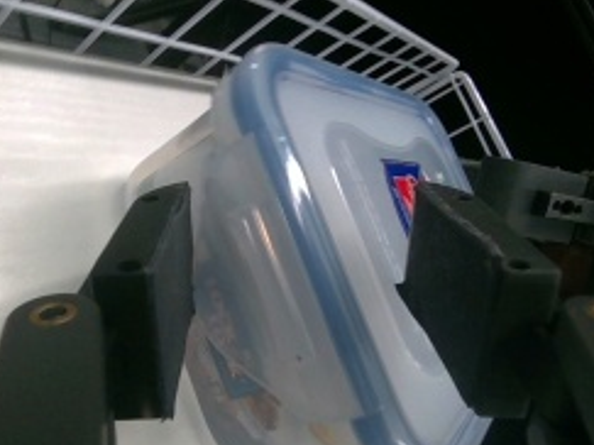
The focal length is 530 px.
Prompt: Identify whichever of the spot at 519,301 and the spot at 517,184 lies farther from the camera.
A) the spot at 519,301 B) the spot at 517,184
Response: B

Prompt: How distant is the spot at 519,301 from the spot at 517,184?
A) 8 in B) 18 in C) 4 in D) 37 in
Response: C

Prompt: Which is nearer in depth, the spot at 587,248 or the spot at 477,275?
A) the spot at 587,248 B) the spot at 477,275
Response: B

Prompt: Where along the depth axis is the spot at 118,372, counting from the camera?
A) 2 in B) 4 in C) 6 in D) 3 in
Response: D

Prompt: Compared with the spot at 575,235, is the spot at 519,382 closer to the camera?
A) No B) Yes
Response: B

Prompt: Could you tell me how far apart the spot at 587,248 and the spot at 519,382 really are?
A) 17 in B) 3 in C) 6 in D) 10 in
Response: C

